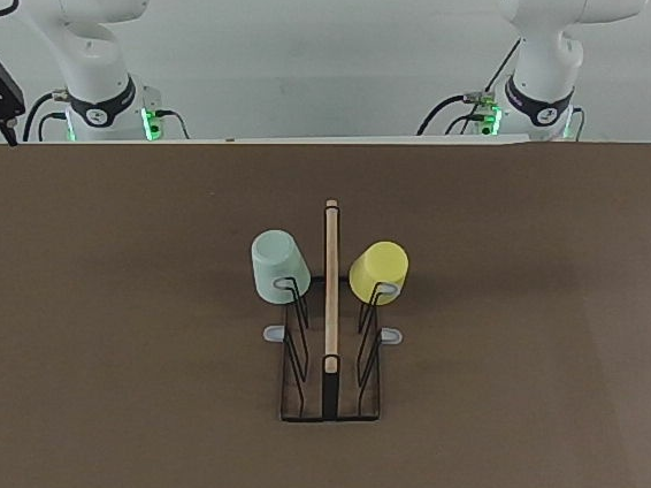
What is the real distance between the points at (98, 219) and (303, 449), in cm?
51.4
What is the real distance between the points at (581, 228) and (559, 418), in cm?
34.4
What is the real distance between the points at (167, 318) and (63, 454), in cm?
23.4
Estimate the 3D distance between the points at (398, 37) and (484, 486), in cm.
126.7
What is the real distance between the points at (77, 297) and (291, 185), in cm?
38.8
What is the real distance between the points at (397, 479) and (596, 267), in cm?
47.1
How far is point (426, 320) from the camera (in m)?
1.04
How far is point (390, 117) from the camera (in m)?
2.03
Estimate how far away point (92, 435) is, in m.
0.93
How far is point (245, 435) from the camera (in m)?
0.93
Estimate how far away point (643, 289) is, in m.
1.07
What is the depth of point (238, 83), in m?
1.90
